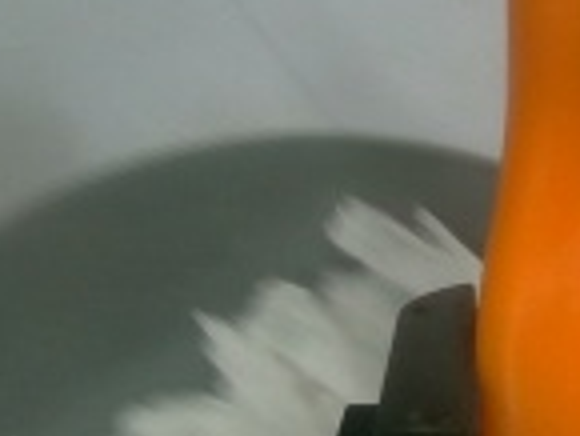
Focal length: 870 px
How far is it from the point at <302, 270> over to the pan at <118, 270> (cm)? Answer: I get 4.8 centimetres.
The point at <98, 226> from the point at <358, 354>, distance (cm)? Answer: 8.1 centimetres
Please tell me the depth of the point at <482, 90> as seen from the camera. [cm] Answer: Estimated at 21.6 centimetres.
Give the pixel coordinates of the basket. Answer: No basket in view, so I can't say.
